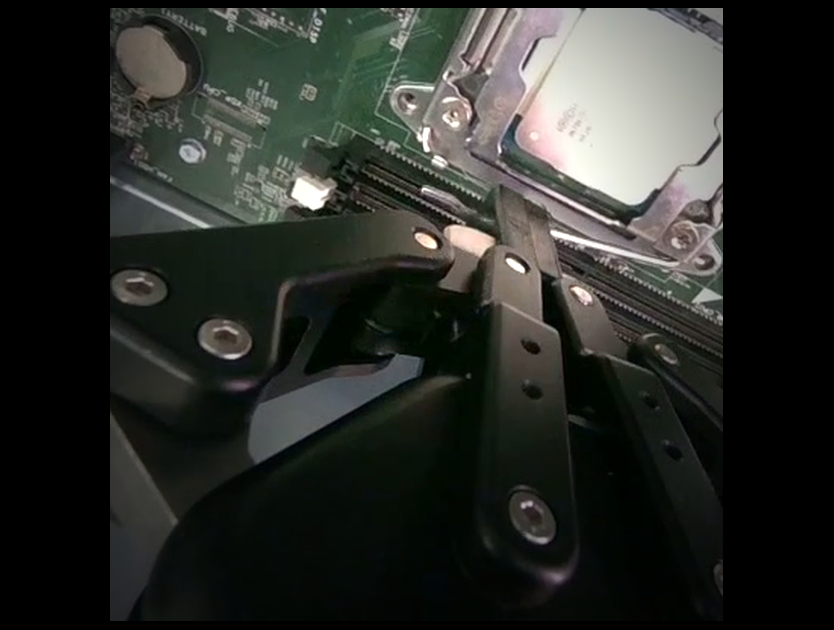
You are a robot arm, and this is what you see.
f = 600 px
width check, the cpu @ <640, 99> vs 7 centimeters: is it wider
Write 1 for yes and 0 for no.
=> 0
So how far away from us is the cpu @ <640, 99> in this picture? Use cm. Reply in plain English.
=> 14.4 centimeters or so.
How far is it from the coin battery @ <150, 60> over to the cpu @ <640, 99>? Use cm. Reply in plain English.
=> roughly 13.0 centimeters
